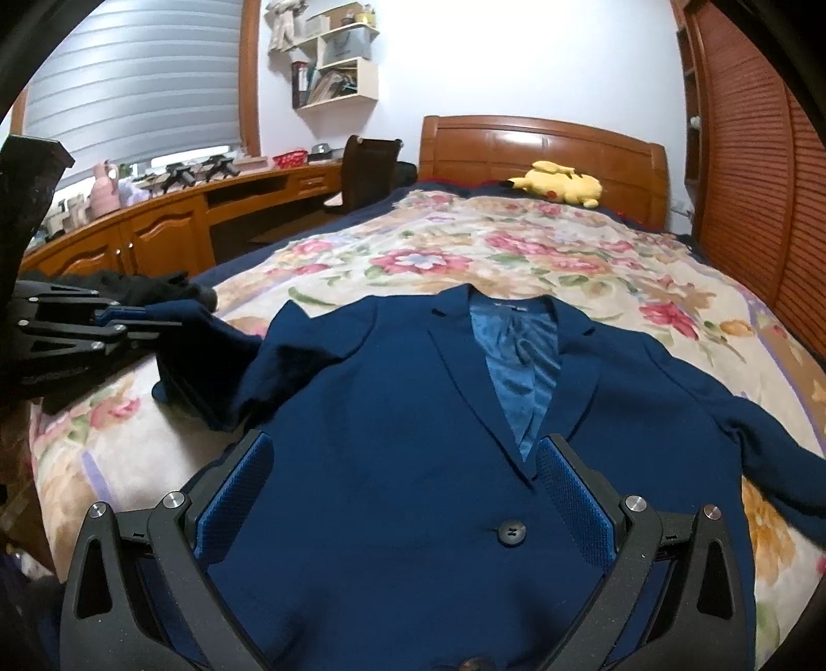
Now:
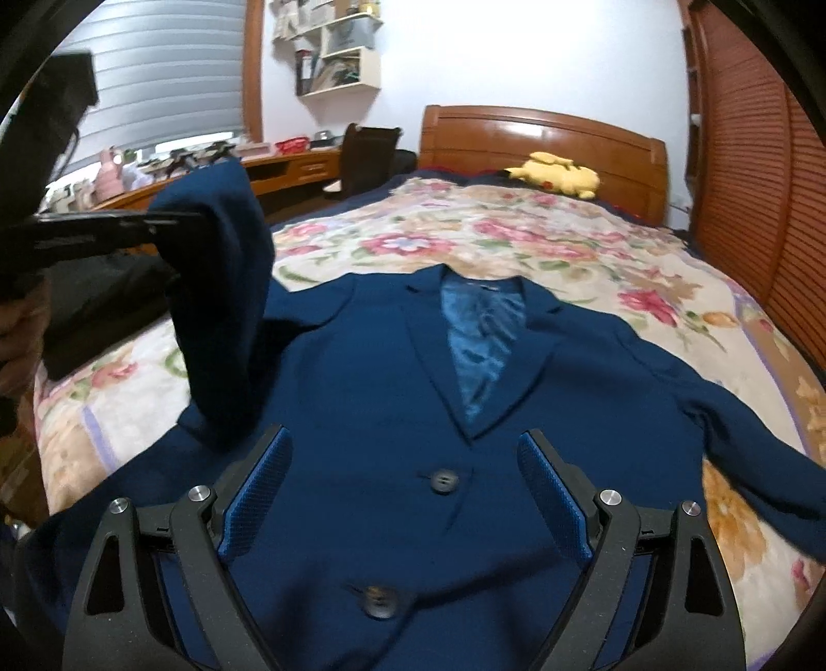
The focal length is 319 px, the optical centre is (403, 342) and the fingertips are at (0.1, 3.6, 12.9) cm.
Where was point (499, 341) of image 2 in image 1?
[540, 369]
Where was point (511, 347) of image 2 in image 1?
[555, 376]
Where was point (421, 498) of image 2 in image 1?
[484, 552]
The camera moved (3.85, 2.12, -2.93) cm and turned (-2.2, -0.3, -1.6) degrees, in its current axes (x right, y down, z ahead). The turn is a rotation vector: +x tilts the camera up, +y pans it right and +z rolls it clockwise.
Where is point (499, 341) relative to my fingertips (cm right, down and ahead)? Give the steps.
In image 1: (540, 369)
Lens distortion: too large to triangulate
Estimated depth ≈ 34.0 cm
Right of the camera ≈ 10.6 cm
Down from the camera ≈ 0.0 cm
From the fingertips = (right, down, depth) - fingertips = (10.6, 0.0, 34.0) - (0.1, 3.6, 12.9) = (10.5, -3.6, 21.1) cm
Would closing now pinch that exact spot? no
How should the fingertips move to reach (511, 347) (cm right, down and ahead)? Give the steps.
In image 1: (555, 376)
Lens distortion: too large to triangulate
Estimated depth ≈ 30.5 cm
Right of the camera ≈ 10.8 cm
Down from the camera ≈ 0.5 cm
From the fingertips = (right, down, depth) - fingertips = (10.8, 0.5, 30.5) - (0.1, 3.6, 12.9) = (10.7, -3.1, 17.6) cm
Would closing now pinch that exact spot? no
